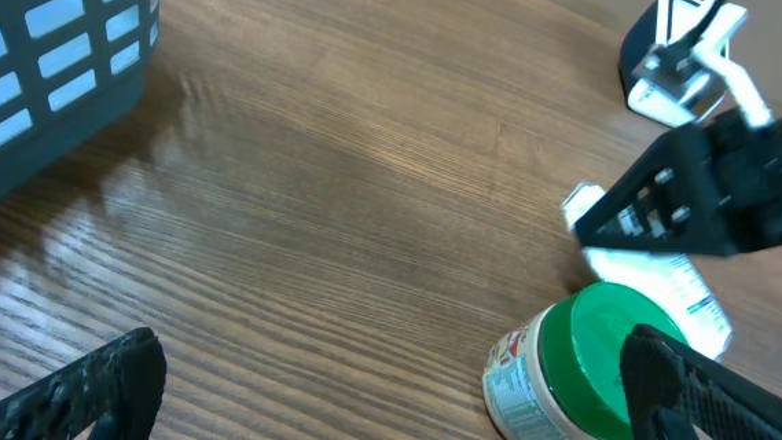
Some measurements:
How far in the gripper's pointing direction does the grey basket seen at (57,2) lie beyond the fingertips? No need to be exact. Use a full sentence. The grey basket seen at (57,2) lies ahead of the gripper tips, along the gripper axis, by 12 cm.
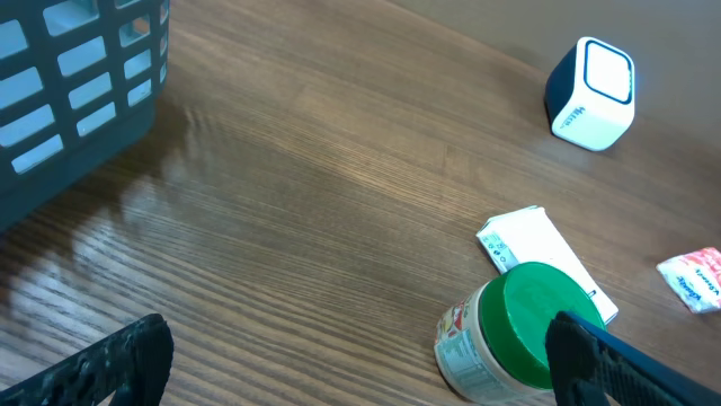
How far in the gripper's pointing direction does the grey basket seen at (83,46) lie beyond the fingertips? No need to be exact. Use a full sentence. The grey basket seen at (83,46) lies ahead of the gripper tips, along the gripper axis, by 12 cm.
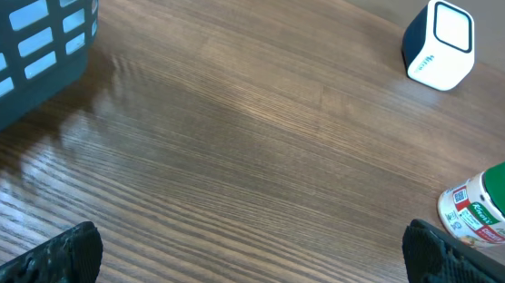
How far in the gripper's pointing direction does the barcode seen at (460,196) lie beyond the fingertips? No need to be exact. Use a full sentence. The barcode seen at (460,196) lies ahead of the gripper tips, along the gripper axis, by 17 cm.
